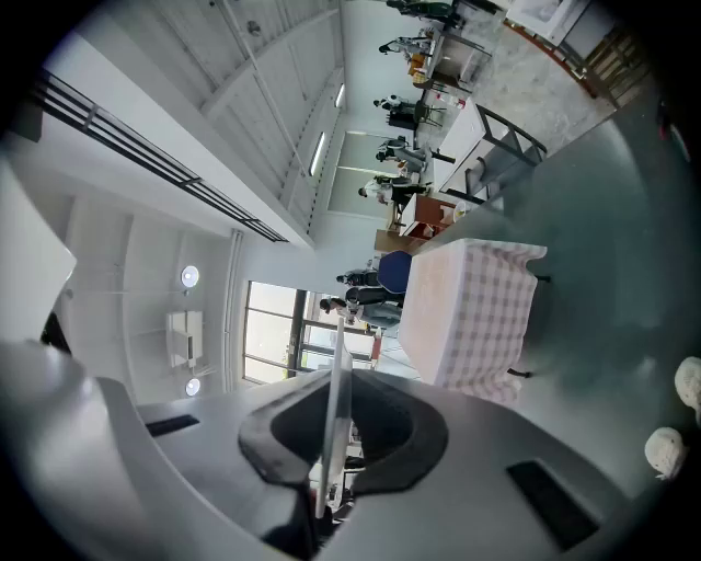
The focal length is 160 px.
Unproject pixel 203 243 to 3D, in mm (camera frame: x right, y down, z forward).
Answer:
(-4036, -1178, 3580)

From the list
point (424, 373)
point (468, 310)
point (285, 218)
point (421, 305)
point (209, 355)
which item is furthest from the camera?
point (209, 355)

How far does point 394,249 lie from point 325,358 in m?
3.68

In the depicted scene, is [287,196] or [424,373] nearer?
[424,373]

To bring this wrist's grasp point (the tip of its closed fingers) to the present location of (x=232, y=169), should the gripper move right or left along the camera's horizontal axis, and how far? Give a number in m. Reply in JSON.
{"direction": "left", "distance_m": 1.106}

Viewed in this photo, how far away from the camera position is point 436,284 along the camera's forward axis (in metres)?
0.71

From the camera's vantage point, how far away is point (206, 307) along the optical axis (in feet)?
13.06

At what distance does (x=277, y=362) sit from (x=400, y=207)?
559.6cm

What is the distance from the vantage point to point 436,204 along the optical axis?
1839 millimetres

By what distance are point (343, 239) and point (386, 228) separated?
1210 millimetres

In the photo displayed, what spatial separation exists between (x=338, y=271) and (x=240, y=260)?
3009mm

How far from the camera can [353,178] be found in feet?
14.76

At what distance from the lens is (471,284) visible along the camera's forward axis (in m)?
0.53

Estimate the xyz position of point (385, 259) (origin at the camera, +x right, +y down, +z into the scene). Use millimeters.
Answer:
(359, -288, 1696)

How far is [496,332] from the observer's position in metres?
0.53

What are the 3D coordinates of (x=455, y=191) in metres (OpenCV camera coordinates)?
(0.907, -0.830, 1.183)

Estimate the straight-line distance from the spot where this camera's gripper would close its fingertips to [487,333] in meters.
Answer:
0.71

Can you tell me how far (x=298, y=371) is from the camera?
4.58 metres

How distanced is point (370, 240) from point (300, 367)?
4240 millimetres

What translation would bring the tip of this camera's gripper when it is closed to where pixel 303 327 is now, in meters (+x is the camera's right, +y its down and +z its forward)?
(-1.365, 1.134, 4.593)

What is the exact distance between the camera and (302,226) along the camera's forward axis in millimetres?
3911

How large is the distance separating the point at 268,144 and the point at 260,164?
1.259 feet

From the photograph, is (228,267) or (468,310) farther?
(228,267)

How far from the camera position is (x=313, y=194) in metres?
4.12

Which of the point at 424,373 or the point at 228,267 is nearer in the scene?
the point at 424,373

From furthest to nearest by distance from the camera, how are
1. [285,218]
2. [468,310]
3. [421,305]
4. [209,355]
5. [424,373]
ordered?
[209,355] > [285,218] > [421,305] > [424,373] > [468,310]

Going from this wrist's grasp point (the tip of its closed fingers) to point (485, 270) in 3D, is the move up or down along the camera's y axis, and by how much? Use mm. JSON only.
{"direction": "up", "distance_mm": 115}
